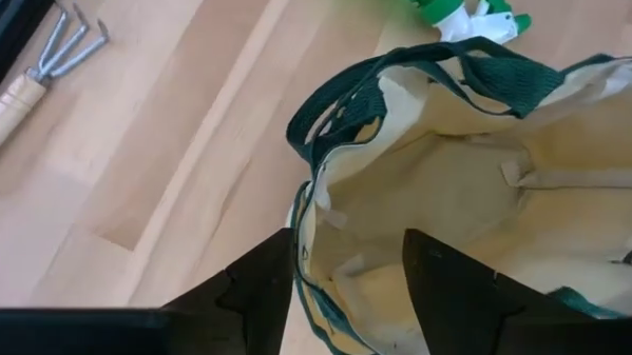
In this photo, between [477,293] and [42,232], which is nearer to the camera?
[477,293]

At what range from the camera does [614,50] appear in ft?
0.973

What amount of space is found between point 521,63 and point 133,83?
0.843 ft

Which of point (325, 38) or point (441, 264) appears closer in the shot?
point (441, 264)

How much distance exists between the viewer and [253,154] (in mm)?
261

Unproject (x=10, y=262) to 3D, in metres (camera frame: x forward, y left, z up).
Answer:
(0.237, 0.215, -0.060)

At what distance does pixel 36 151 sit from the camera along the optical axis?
9.81 inches

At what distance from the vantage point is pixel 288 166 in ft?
0.860

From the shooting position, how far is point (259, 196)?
0.844 ft

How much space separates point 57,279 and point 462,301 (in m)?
0.276

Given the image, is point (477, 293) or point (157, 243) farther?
point (157, 243)

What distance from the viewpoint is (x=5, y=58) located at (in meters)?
0.250

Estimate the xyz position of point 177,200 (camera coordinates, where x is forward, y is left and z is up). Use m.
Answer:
(0.252, 0.102, -0.017)

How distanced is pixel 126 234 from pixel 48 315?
0.240m

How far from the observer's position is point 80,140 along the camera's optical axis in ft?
0.829

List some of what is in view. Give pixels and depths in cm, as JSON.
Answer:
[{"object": "rake", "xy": [40, 63], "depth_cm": 25.4}]

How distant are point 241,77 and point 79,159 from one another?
134mm

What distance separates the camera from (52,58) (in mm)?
256
